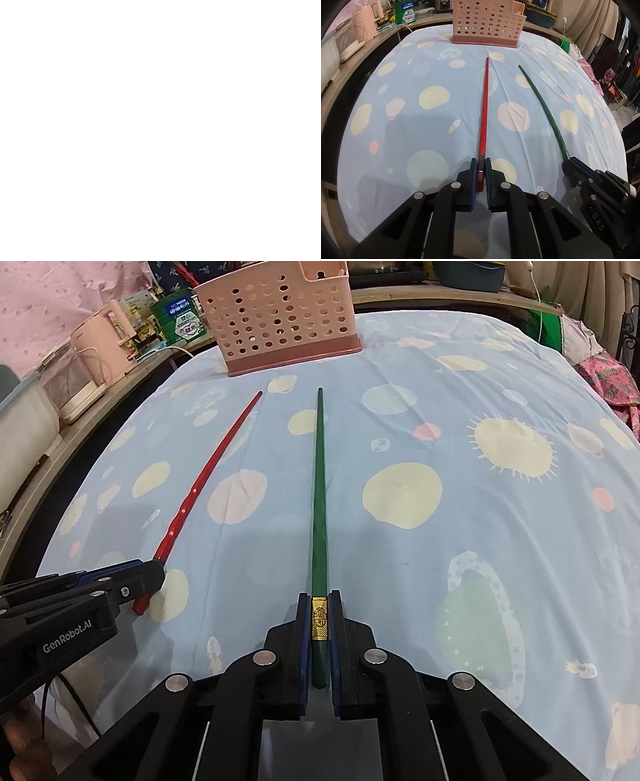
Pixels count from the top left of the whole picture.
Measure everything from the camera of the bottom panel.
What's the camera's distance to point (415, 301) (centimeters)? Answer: 51.2
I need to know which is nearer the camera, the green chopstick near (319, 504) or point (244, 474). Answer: green chopstick near (319, 504)
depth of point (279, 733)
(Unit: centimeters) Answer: 9.2
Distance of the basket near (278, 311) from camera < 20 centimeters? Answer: nope
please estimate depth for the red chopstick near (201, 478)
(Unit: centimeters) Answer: 20.3
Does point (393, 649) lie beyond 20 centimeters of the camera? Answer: nope
